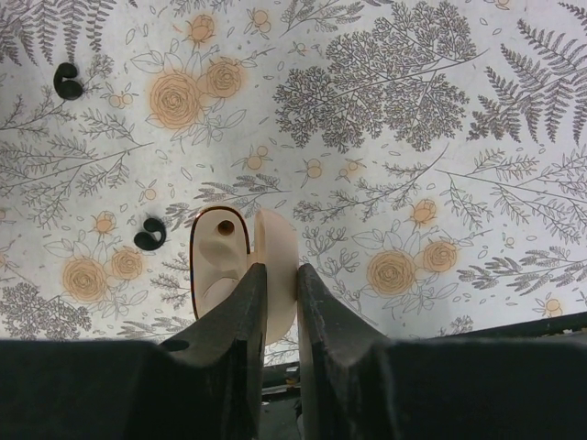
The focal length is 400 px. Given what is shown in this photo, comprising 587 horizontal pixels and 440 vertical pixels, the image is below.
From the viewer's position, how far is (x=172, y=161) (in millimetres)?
315

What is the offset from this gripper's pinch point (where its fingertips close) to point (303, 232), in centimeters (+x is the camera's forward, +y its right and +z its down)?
(17.4, 1.2, -1.0)

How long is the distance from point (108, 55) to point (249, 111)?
11.7cm

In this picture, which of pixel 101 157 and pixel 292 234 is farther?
pixel 101 157

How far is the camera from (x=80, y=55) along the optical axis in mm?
301

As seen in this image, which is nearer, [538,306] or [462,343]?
[462,343]

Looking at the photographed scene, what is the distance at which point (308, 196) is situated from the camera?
317 mm

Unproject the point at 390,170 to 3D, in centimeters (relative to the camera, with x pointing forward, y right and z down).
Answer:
(31.2, 7.5, -3.9)

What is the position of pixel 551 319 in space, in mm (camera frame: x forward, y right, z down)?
(333, 216, 83)

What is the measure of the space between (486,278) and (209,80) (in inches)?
10.69

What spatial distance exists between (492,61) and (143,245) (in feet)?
0.99

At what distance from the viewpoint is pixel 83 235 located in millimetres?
328

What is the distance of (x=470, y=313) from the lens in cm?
33.2

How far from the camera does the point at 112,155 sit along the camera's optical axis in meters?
0.32

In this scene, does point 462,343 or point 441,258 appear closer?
point 462,343

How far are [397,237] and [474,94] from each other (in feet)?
0.40

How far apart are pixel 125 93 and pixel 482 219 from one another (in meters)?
0.30

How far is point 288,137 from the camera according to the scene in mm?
309

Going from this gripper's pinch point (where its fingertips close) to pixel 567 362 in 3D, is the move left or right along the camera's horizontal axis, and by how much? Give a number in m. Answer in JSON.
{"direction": "right", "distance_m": 0.027}

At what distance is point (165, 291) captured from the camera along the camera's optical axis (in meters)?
0.34

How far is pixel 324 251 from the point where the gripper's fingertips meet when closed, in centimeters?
17.9

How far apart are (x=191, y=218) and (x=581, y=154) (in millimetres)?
308

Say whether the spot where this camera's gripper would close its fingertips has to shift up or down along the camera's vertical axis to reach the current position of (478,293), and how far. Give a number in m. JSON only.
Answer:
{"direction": "down", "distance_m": 0.041}

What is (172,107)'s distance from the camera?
307 millimetres

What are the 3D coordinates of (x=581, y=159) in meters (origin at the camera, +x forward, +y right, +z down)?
(0.306, 0.220, -0.047)

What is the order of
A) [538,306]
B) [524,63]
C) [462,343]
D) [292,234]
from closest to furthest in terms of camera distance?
[462,343], [292,234], [524,63], [538,306]

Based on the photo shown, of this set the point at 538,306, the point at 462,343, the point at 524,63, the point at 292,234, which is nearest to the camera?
the point at 462,343
